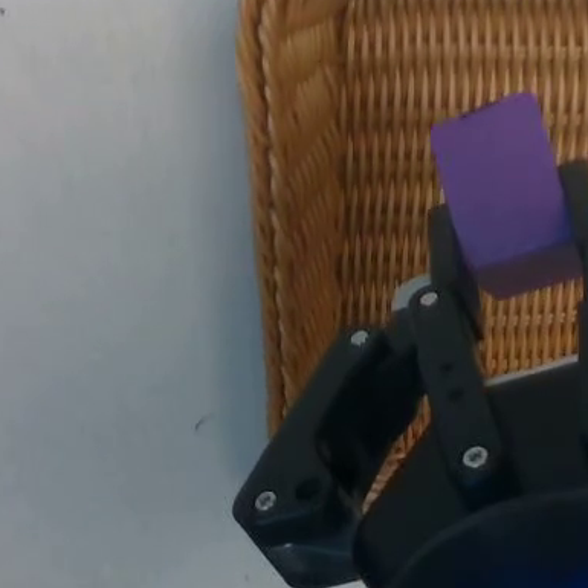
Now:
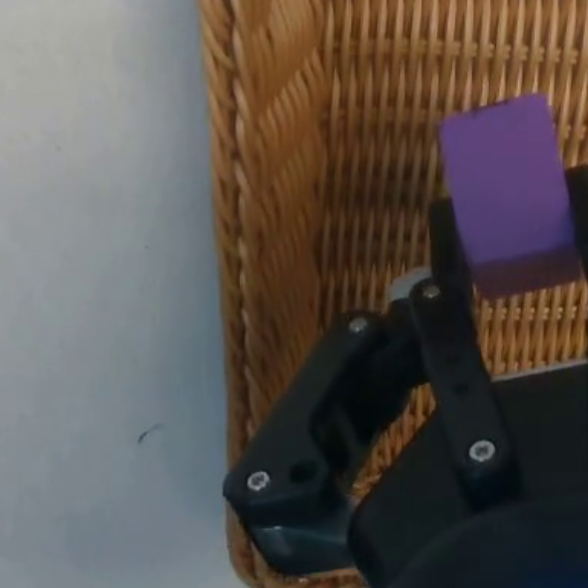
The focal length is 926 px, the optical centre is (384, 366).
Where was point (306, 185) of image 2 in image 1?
[327, 221]
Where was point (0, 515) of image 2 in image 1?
[81, 492]
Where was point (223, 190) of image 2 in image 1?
[262, 230]
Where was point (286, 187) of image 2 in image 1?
[311, 224]
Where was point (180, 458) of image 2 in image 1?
[229, 444]
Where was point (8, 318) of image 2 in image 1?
[91, 328]
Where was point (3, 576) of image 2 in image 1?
[82, 544]
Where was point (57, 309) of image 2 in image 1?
[130, 321]
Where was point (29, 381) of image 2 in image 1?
[107, 379]
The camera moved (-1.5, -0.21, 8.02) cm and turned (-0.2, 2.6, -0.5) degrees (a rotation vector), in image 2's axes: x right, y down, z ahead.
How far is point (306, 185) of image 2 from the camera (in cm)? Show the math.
Match in image 1: (327, 221)
Lens distortion: small
With the camera's turn undone = (327, 221) rotated by (0.2, -2.6, 0.5) degrees = (286, 216)
Parallax in y = 216 − 185 = 31 px
Pixels from centre = 216 − 366 = -150 px
Depth = (focal length × move down − pixels from centre × move ahead) / parallax = (926 × (-0.21) − (-150) × 8.02) / 31 = (-194.46 − (-1203)) / 31 = 1008.54 / 31 = 32.5 cm
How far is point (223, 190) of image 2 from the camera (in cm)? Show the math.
Match in image 1: (262, 230)
Lens distortion: small
With the camera's turn undone = (262, 230) rotated by (0.2, -2.6, 0.5) degrees = (220, 224)
Parallax in y = 224 − 190 = 34 px
Pixels from centre = 224 − 366 = -142 px
Depth = (focal length × move down − pixels from centre × move ahead) / parallax = (926 × (-0.21) − (-142) × 8.02) / 34 = (-194.46 − (-1138.84)) / 34 = 944.38 / 34 = 27.8 cm
